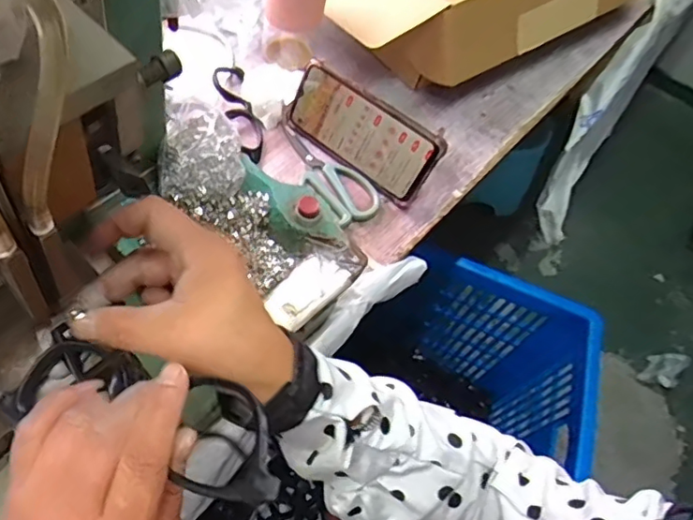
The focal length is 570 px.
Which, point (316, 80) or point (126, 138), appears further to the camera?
point (316, 80)

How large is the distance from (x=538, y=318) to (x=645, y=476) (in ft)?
1.79

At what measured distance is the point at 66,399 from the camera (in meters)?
0.24

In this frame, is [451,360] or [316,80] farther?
[451,360]

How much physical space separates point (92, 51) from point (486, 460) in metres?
0.30

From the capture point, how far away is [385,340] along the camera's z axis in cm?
117.5

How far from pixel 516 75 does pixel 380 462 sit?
0.58 meters

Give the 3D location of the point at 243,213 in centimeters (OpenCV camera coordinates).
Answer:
(-9.1, -4.1, 48.8)

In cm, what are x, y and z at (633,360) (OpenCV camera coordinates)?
(65.6, 23.7, 151.8)

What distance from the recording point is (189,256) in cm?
26.3

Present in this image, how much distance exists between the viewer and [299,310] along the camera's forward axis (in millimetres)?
446

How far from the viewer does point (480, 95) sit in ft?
2.43

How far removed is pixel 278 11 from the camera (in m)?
0.64

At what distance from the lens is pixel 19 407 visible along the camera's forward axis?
0.24 metres

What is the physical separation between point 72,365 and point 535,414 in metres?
0.99

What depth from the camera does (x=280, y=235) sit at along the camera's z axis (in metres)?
0.49

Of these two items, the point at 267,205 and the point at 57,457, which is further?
the point at 267,205

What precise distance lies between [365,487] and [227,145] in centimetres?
30.3

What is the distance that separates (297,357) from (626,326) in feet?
4.78

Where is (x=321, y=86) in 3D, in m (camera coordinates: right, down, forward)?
(-0.029, -0.181, 0.603)

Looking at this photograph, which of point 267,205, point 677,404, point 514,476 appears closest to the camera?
point 514,476

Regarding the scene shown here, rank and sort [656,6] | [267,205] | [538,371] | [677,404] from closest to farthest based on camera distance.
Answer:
[267,205] < [656,6] < [538,371] < [677,404]

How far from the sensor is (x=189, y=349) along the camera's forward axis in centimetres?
25.4
